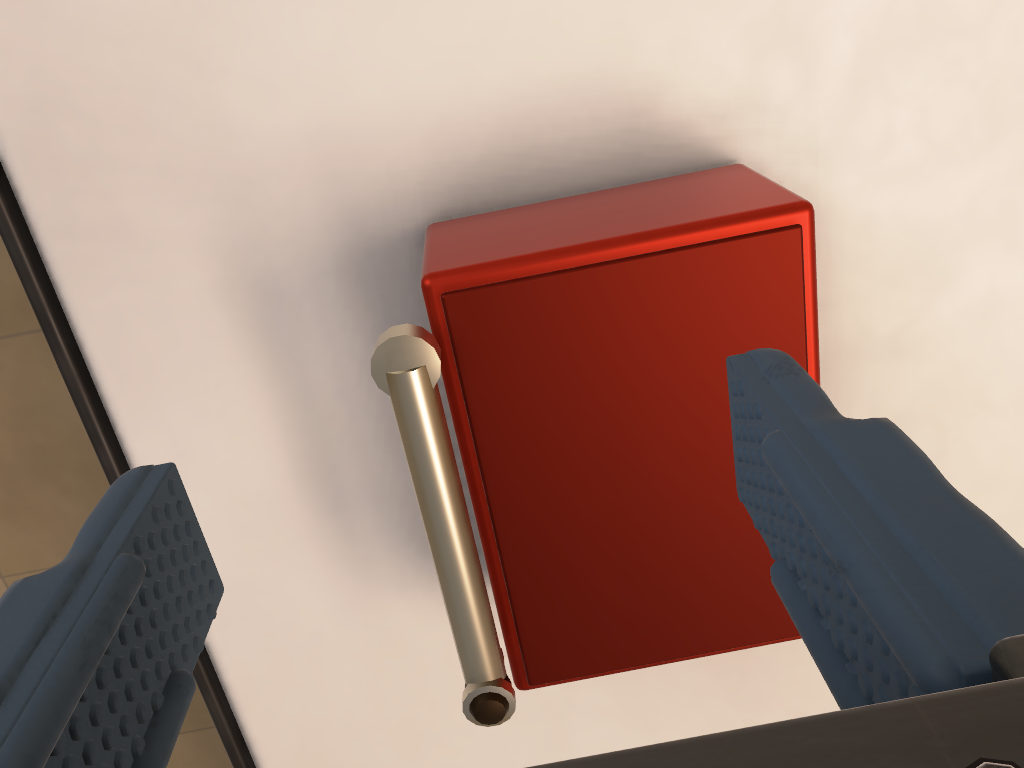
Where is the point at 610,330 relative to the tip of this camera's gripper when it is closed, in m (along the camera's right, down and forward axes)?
(0.041, -0.034, 0.132)

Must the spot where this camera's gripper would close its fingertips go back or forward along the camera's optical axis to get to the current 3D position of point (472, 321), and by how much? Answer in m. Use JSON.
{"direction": "forward", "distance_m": 0.127}

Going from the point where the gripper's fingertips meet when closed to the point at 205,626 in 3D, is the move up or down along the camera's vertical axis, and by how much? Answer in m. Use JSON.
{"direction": "down", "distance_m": 0.025}

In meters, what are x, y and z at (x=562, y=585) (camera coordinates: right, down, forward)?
(0.019, 0.076, 0.325)

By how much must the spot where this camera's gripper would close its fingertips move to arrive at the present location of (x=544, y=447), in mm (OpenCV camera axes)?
(20, 6, 148)

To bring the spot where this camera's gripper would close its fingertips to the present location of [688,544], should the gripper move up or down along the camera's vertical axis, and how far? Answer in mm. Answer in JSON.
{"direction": "down", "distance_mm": 43}

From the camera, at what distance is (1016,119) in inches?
13.51

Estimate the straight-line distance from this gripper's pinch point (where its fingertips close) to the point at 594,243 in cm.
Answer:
14.3

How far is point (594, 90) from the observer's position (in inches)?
12.91

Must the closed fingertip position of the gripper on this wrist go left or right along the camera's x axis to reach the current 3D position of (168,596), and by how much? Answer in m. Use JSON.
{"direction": "left", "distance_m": 0.046}

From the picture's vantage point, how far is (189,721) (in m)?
1.393

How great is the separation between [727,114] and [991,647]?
0.290 metres

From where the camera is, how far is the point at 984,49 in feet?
1.087

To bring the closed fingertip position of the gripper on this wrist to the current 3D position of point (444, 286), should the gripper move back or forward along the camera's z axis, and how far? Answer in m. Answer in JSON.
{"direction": "forward", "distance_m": 0.125}

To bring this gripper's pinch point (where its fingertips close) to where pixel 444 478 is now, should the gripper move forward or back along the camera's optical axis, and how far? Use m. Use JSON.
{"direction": "forward", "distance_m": 0.129}

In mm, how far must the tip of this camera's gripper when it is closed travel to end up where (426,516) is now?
140

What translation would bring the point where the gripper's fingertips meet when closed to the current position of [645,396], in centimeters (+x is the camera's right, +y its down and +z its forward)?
(5.4, -1.2, 14.3)

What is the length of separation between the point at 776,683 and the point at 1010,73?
0.309 metres

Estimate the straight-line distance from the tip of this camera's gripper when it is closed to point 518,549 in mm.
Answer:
171

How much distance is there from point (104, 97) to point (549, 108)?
0.541 feet
